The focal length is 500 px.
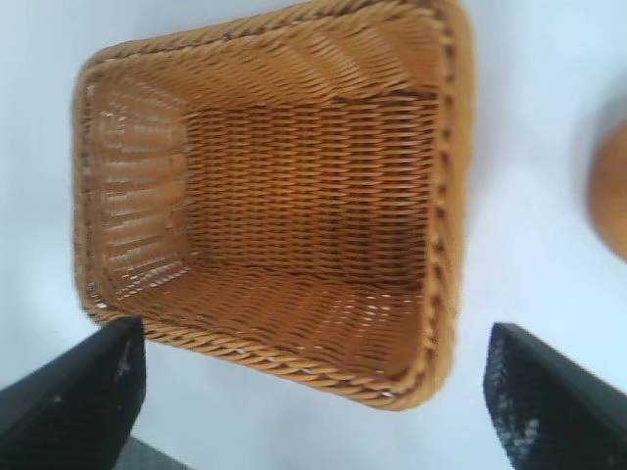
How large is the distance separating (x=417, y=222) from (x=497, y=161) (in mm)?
56

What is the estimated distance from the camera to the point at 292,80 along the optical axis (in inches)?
12.06

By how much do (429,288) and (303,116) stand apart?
0.580 ft

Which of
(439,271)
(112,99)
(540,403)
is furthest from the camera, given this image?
(112,99)

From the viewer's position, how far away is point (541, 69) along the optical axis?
26.2 cm

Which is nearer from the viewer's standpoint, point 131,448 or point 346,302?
point 346,302

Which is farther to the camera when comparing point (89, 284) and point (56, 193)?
point (56, 193)

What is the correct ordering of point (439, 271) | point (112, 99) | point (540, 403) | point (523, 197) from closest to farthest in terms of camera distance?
point (540, 403)
point (439, 271)
point (523, 197)
point (112, 99)

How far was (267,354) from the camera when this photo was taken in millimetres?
250

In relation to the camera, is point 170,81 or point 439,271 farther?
point 170,81

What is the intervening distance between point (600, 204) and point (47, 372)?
9.11 inches

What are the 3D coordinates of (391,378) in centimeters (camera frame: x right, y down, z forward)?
(3.2, 6.6, 21.4)

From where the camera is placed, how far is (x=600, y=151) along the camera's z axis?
0.25m

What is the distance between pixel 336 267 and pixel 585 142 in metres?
0.16

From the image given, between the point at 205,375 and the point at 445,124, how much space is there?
0.30 meters

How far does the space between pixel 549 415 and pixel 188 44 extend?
261mm

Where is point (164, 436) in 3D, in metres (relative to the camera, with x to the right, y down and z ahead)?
(-0.132, 0.184, 0.439)

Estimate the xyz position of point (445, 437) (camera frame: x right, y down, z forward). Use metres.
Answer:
(0.079, 0.131, 0.310)

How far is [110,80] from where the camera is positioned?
1.131 feet

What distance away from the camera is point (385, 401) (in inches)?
8.30

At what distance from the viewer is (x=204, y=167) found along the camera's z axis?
0.39 metres

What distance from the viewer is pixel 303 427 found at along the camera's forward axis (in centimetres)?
36.2

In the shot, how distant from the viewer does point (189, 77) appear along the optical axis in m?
0.33
